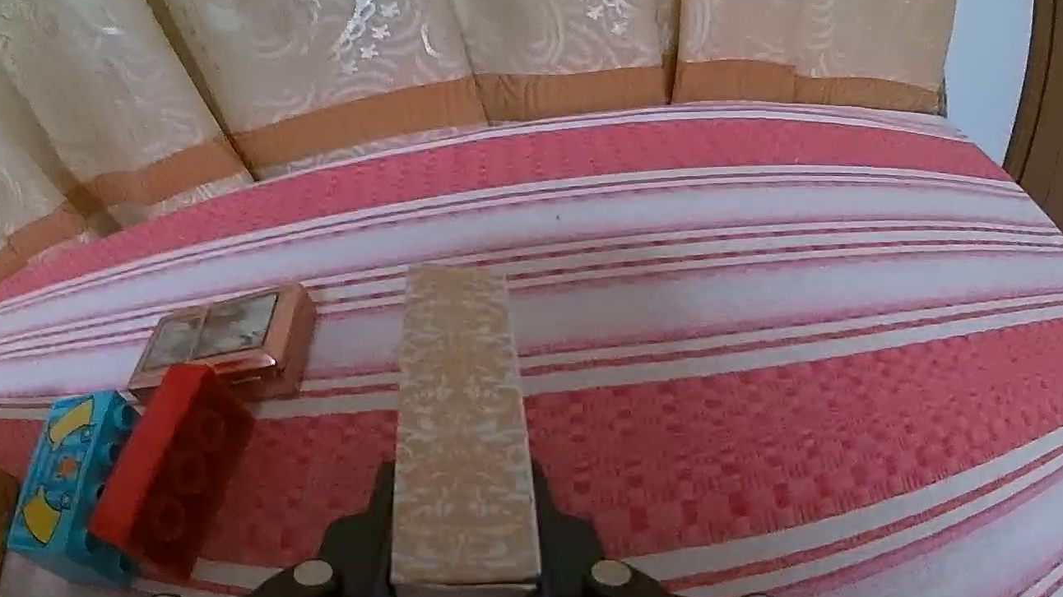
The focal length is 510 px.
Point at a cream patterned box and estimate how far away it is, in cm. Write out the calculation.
Location: (463, 428)
Edges: (396, 444), (529, 448)
Size in the image = sqrt((529 - 396)^2 + (448 - 444)^2) = 133 px
Physical size ≈ 2.5 cm
Depth = focal length * physical size / size in the image = 510 * 2.5 / 133 = 9.6 cm
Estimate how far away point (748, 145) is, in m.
0.23
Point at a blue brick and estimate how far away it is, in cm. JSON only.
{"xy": [67, 495], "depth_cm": 12.2}
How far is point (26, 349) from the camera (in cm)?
24.6
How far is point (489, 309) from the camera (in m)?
0.12
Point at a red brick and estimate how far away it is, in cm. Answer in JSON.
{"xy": [174, 479], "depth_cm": 12.9}
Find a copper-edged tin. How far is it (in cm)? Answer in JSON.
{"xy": [227, 340], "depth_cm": 17.3}
